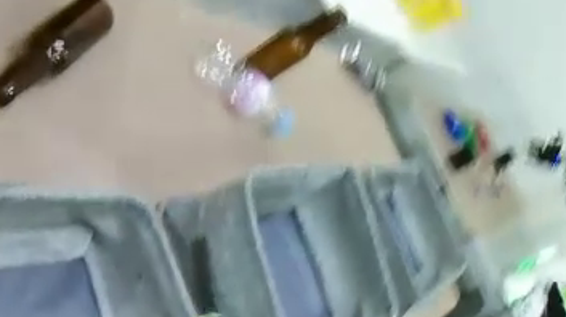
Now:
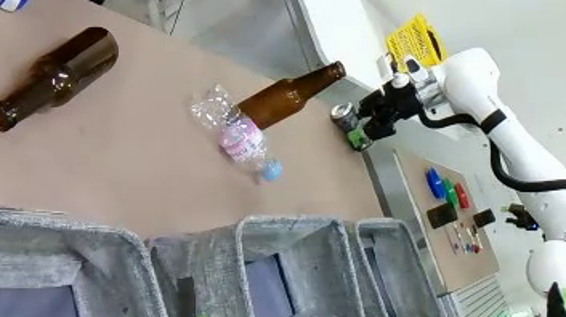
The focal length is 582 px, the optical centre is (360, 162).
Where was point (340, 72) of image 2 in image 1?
[342, 16]
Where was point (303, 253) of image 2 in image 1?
[319, 205]
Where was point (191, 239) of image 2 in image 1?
[201, 200]
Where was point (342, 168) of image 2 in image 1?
[354, 115]
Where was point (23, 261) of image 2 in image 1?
[31, 237]
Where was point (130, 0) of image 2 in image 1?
out of view
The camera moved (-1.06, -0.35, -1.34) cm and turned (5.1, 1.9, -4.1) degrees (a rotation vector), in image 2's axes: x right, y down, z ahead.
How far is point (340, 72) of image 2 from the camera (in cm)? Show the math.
In image 1: (342, 16)
Lens distortion: small
Corrected for the turn = (342, 16) rotated by (-5.1, -1.9, 4.1) degrees = (332, 68)
Shift in x = 332 - 340 = -8 px, too small to triangulate
Estimated depth: about 82.0 cm
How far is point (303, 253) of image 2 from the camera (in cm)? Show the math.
In image 1: (319, 205)
Lens distortion: small
Corrected for the turn = (319, 205) rotated by (-5.1, -1.9, 4.1) degrees = (294, 254)
Shift in x = 294 - 303 = -9 px, too small to triangulate
Estimated depth: about 80.5 cm
